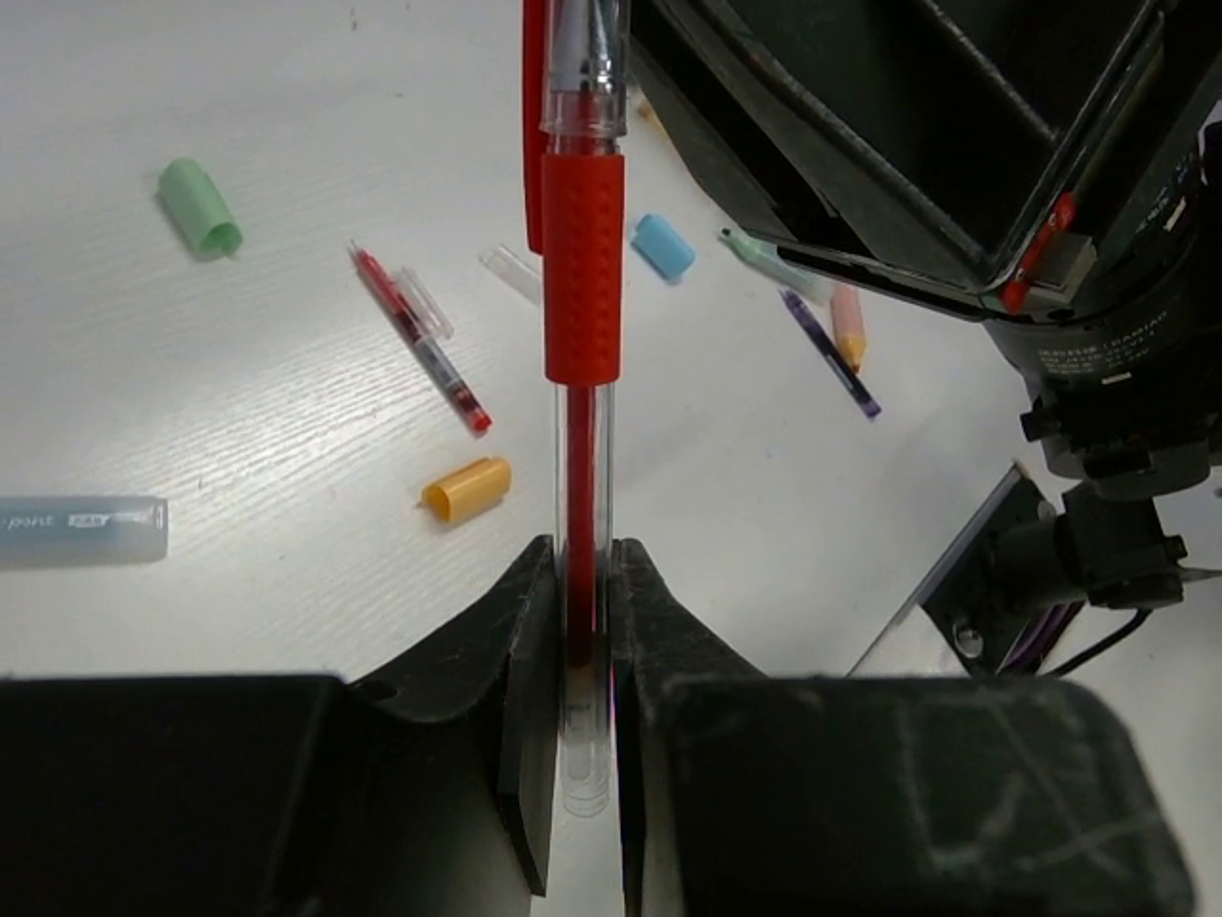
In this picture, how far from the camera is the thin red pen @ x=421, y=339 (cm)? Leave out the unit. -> 39.3
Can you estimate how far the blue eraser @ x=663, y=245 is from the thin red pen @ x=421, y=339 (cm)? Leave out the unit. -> 18.5
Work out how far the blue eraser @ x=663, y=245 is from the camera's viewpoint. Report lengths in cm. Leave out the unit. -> 49.3
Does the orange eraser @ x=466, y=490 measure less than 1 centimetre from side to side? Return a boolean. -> false
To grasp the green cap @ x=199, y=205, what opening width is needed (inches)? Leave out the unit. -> 1.1
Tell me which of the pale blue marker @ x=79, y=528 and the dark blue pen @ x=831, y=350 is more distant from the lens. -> dark blue pen
